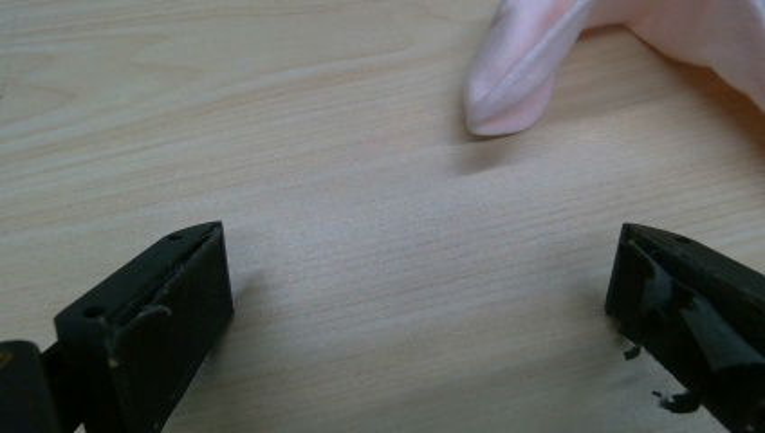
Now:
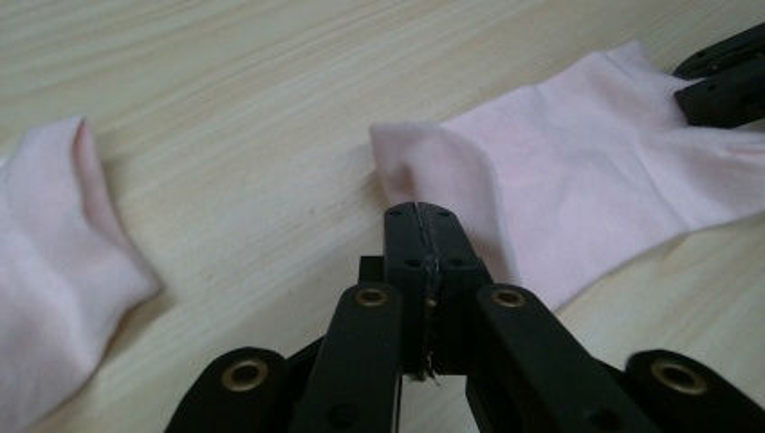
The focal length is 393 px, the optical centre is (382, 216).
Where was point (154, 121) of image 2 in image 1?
out of view
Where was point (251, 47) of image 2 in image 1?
out of view
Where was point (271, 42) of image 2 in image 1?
out of view
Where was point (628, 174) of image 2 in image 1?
out of view
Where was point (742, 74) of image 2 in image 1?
out of view
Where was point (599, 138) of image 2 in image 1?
out of view
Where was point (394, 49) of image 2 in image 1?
out of view
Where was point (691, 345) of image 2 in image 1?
out of view
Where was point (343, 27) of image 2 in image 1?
out of view
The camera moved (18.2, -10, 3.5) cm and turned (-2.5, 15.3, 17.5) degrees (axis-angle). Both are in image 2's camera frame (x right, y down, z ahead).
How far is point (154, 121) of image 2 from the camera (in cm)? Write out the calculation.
Match in image 1: out of view, so can't triangulate
Depth by eye ≈ 14.5 cm
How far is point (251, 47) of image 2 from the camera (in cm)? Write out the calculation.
Match in image 1: out of view, so can't triangulate
Depth by eye ≈ 16.5 cm
